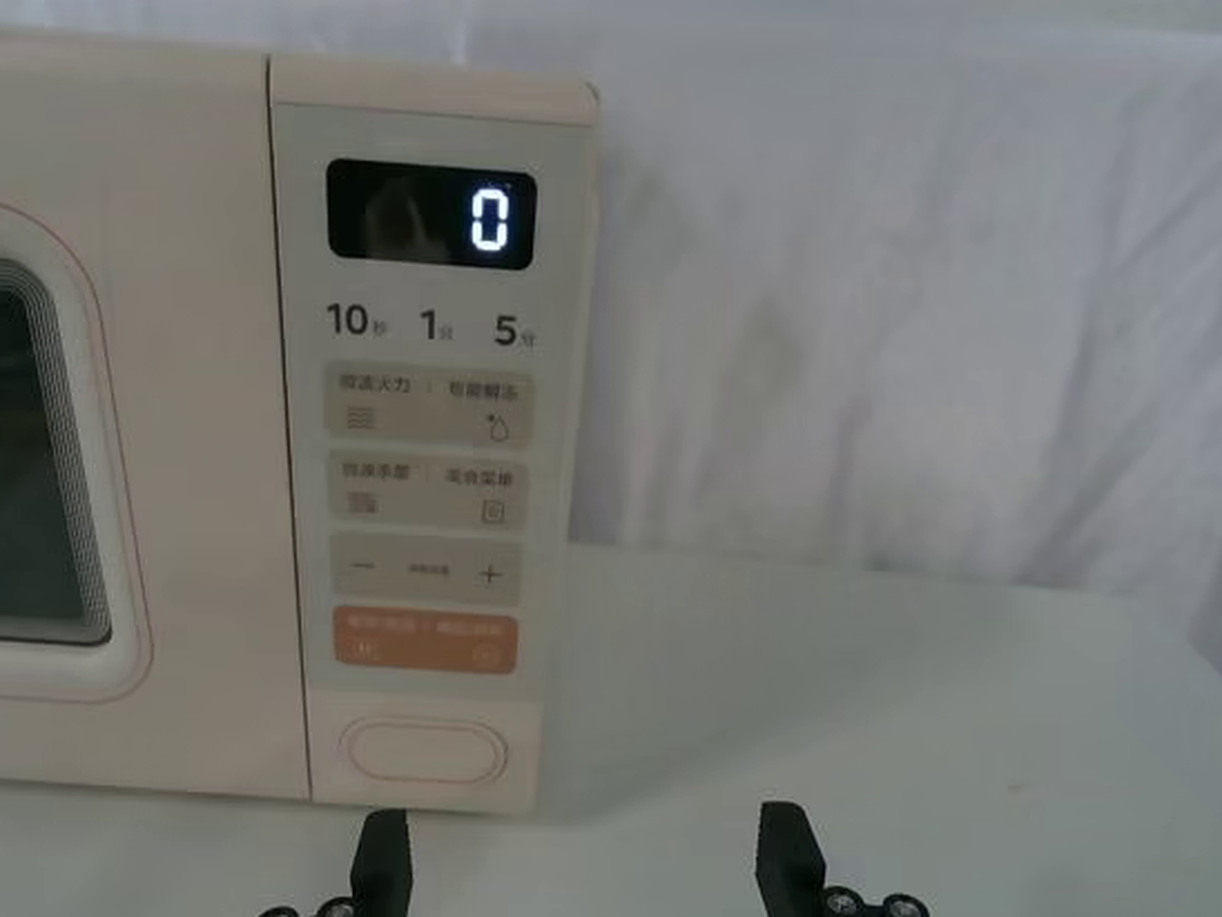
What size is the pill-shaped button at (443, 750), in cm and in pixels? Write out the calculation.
Real size ≈ 6.4 cm
Opposite edges: (344, 750), (507, 750)
Apparent size = 507 − 344 = 163 px
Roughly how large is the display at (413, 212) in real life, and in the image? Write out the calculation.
Real size ≈ 5.7 cm
Opposite edges: (328, 206), (533, 222)
Apparent size = √((533 − 328)² + (222 − 206)²) = 206 px
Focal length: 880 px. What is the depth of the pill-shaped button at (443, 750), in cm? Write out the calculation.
Distance = focal length × real size ÷ apparent size = 880 × 6.4 ÷ 163 = 34.6 cm
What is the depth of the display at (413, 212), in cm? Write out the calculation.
Distance = focal length × real size ÷ apparent size = 880 × 5.7 ÷ 206 = 24.3 cm
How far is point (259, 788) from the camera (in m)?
0.35
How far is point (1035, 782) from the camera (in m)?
0.41
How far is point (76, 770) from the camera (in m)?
0.35
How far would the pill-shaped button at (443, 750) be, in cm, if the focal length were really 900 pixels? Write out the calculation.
Distance = focal length × real size ÷ apparent size = 900 × 6.4 ÷ 163 = 35.3 cm
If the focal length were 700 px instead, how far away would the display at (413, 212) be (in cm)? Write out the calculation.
Distance = focal length × real size ÷ apparent size = 700 × 5.7 ÷ 206 = 19.4 cm
